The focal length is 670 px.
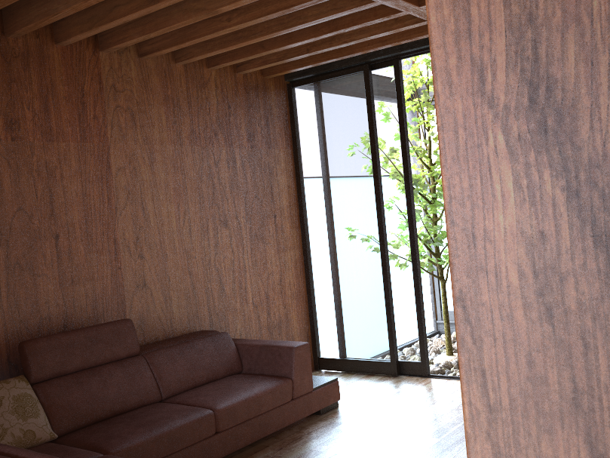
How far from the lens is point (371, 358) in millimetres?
4977

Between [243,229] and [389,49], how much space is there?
1629mm

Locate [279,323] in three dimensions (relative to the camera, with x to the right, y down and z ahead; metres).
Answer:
(-0.19, 0.71, 5.03)

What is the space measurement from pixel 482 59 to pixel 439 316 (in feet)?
22.4

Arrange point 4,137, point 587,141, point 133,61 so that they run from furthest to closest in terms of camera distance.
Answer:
point 133,61 > point 4,137 > point 587,141

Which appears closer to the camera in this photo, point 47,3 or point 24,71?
point 47,3

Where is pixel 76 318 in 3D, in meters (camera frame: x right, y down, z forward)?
(-1.25, 0.49, 3.75)

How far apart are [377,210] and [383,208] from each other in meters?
0.05

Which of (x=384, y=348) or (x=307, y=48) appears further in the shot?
(x=384, y=348)

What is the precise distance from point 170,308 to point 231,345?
0.45 metres

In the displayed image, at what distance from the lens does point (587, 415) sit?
266mm

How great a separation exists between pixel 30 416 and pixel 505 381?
3.22 metres

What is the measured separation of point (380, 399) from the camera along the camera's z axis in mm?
4311

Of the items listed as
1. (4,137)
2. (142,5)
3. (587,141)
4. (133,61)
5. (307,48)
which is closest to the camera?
(587,141)

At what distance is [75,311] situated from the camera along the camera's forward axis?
3747mm

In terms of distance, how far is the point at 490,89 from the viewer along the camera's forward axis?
0.28 metres

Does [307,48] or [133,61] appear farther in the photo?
[307,48]

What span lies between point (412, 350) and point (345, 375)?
58cm

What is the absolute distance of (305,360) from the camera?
3994mm

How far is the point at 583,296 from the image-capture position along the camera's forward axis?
0.26 m

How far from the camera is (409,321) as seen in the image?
480 centimetres

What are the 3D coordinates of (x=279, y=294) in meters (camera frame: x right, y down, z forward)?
(-0.19, 0.49, 5.05)

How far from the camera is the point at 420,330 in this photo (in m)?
4.73
